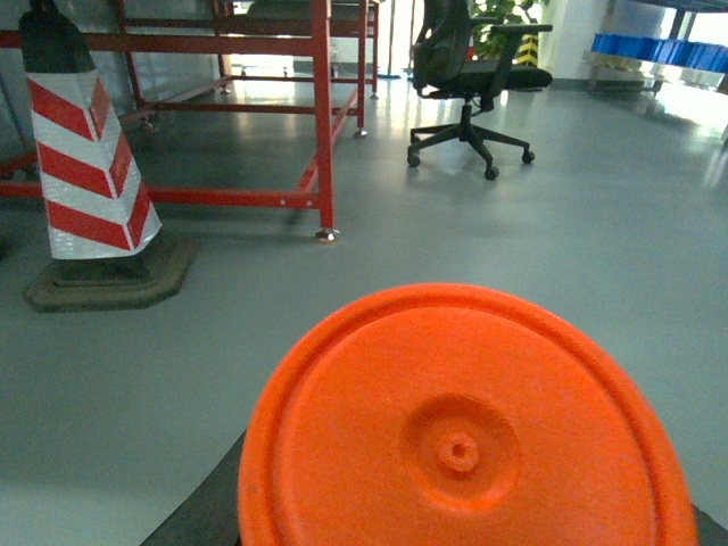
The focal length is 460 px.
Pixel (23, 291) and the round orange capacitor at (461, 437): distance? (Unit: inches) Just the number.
56.6

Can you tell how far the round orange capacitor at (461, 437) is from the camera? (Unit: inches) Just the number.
2.6

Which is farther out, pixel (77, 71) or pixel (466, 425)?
pixel (77, 71)

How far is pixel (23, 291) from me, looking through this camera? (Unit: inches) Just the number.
46.5

